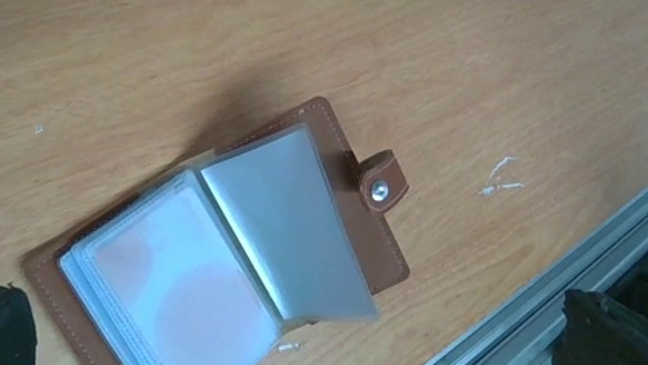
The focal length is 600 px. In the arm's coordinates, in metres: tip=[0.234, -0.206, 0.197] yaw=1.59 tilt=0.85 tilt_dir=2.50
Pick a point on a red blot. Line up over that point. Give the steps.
Red blot: at (173, 299)
Spot straight below the gripper: (36, 256)
Offset right in the image ≈ 0.057 m
Offset up in the image ≈ -0.018 m
Image right, in the arm's axes = (cos(yaw), sin(yaw)) = (cos(1.59), sin(1.59)) = (-0.019, 1.000)
Image up, in the arm's axes = (-sin(yaw), cos(yaw)) = (-1.000, -0.019)
Move = offset right × image right + offset up × image up = 0.057 × (-0.019, 1.000) + (-0.018) × (-1.000, -0.019) = (0.017, 0.057) m
Goal = tip + move = (0.234, -0.206) + (0.017, 0.057) = (0.251, -0.149) m
Length of the move = √(0.017² + 0.057²) = 0.059 m
Lined up to begin with (within 0.02 m)? 0.059 ≥ 0.02, so no
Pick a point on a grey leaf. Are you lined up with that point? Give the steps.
Grey leaf: at (285, 228)
Spot straight below the gripper: (36, 256)
Offset right in the image ≈ 0.102 m
Offset up in the image ≈ 0.013 m
Image right, in the arm's axes = (cos(yaw), sin(yaw)) = (cos(1.59), sin(1.59)) = (-0.019, 1.000)
Image up, in the arm's axes = (-sin(yaw), cos(yaw)) = (-1.000, -0.019)
Move = offset right × image right + offset up × image up = 0.102 × (-0.019, 1.000) + 0.013 × (-1.000, -0.019) = (-0.015, 0.102) m
Goal = tip + move = (0.234, -0.206) + (-0.015, 0.102) = (0.219, -0.104) m
Length of the move = √((-0.015)² + 0.102²) = 0.103 m
Lined up (within 0.02 m)? 0.103 ≥ 0.02, so no
